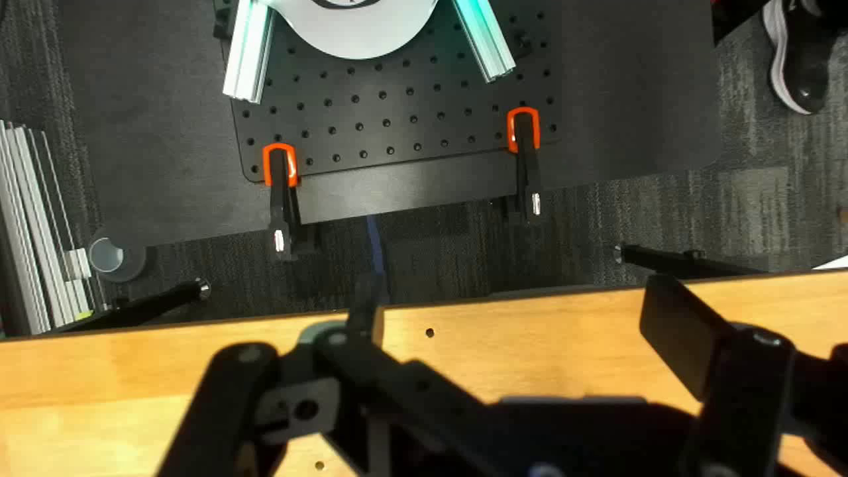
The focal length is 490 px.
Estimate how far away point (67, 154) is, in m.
1.224
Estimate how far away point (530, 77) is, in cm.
44.4
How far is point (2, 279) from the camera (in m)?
1.164
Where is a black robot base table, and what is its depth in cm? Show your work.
Position in the image: (397, 193)
Edge pixels: (83, 123), (717, 123)
Size in the image = 717 - 83 = 634 px
Actual size ≈ 59.0 cm
Distance from the camera = focal length × actual size / size in the image = 490 × 59.0 / 634 = 45.6 cm
